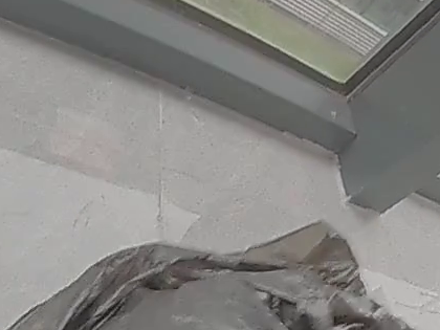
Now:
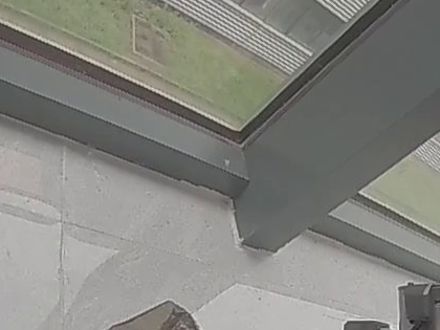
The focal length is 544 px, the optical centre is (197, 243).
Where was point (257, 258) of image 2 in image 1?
[365, 218]
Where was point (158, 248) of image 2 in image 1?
[263, 201]
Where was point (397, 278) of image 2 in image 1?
out of view
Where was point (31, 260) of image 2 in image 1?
[129, 205]
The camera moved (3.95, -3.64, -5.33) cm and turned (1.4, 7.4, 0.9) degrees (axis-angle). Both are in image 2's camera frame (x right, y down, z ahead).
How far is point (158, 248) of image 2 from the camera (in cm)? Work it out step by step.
In image 1: (263, 201)
Lens distortion: small
Corrected for the turn = (263, 201) rotated by (-1.4, -7.4, -0.9) degrees = (192, 214)
Shift in x = 192 - 158 = 34 px
Pixels from centre = 192 - 197 = -5 px
Depth = (focal length * move right - pixels from centre * move ahead) / shift = (544 * 3.95 - (-5) * (-5.33)) / 34 = (2148.8 - 26.65) / 34 = 2122.15 / 34 = 62.4 cm
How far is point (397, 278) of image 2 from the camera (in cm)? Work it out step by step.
In image 1: out of view, so can't triangulate
Estimated depth ≈ 99.0 cm
